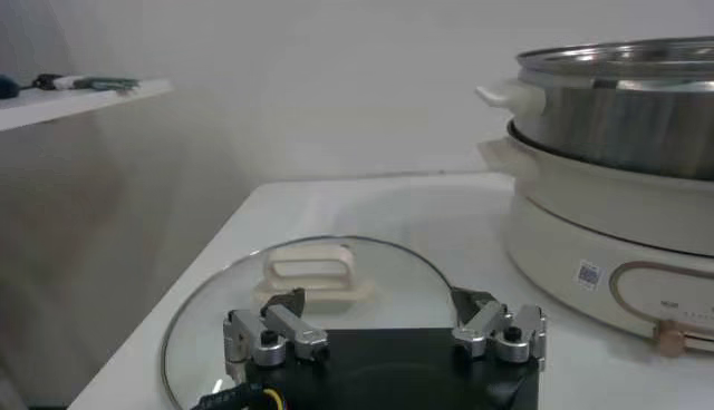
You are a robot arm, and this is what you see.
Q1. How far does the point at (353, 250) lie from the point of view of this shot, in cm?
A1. ~46.3 centimetres

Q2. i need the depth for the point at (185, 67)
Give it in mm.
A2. ~647 millimetres

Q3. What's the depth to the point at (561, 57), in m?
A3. ~0.411 metres

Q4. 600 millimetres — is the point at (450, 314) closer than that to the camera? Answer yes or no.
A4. Yes

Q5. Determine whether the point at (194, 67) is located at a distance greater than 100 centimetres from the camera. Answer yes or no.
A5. No

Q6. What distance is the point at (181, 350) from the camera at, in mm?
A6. ~331 millimetres

